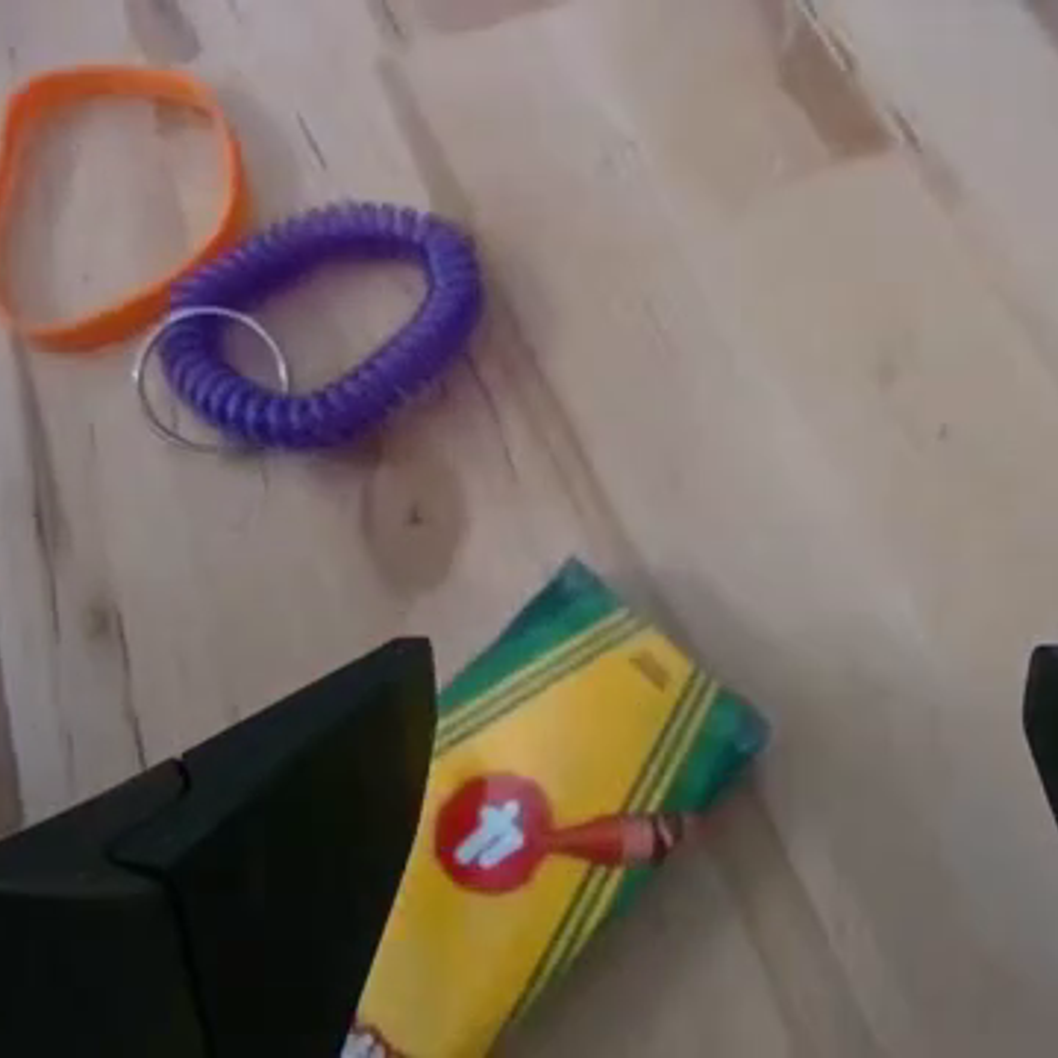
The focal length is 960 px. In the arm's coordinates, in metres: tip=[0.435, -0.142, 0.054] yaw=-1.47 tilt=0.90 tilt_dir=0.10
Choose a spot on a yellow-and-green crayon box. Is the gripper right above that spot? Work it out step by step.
Yellow-and-green crayon box: at (553, 839)
Where the gripper would land: (725, 755)
Error right in the picture: about -0.021 m
Error up in the picture: about -0.012 m
Picture right, in the arm's axes = (cos(yaw), sin(yaw)) = (cos(-1.47), sin(-1.47)) = (0.101, -0.995)
Picture up, in the arm's axes = (-sin(yaw), cos(yaw)) = (0.995, 0.101)
Move = error right * picture right + error up * picture up = -0.021 * (0.101, -0.995) + (-0.012) * (0.995, 0.101) = (-0.014, 0.020) m
New position = tip + move = (0.435, -0.142) + (-0.014, 0.020) = (0.421, -0.122) m
Length of the move = sqrt((-0.014)^2 + 0.020^2) = 0.024 m
Lined up (within 0.02 m)? 0.024 >= 0.02, so no
